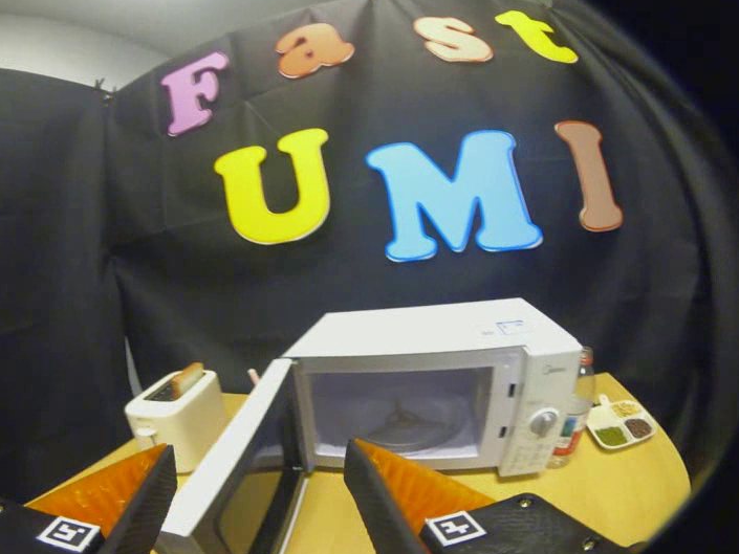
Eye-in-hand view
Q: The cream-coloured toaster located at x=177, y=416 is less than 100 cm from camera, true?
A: Yes.
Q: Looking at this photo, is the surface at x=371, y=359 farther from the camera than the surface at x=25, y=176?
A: No.
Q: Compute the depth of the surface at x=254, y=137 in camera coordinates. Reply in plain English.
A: The surface at x=254, y=137 appears at a camera distance of 81.5 cm.
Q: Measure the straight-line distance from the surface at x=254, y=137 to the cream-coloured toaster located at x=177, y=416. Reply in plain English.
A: As the crow flies, the surface at x=254, y=137 to the cream-coloured toaster located at x=177, y=416 is 78.7 cm.
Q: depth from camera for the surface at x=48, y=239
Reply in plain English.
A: Measured from the camera, the surface at x=48, y=239 is 62.2 cm away.
